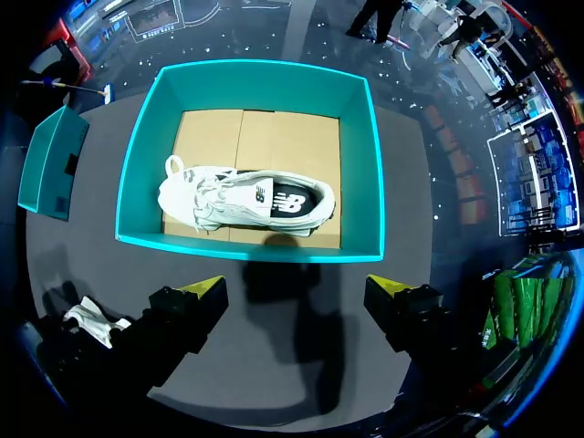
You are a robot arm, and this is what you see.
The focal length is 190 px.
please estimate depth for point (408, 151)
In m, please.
0.432 m
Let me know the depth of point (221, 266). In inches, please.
13.0 in
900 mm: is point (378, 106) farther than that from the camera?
No
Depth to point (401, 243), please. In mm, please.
395 mm
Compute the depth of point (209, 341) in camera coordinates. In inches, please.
11.9 in
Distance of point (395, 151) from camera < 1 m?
Yes
